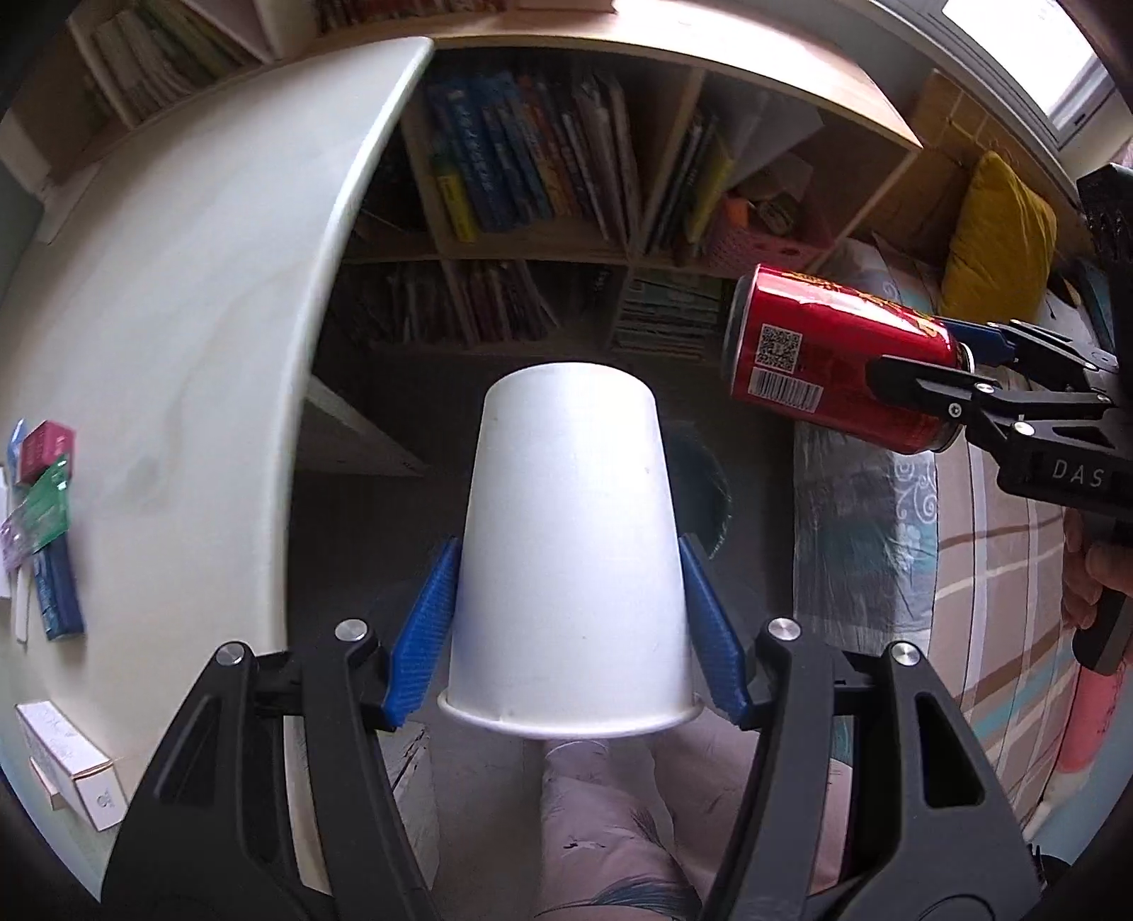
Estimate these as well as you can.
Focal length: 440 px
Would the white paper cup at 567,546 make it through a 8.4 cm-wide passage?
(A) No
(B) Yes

B

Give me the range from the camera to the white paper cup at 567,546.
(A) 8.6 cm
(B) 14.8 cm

A

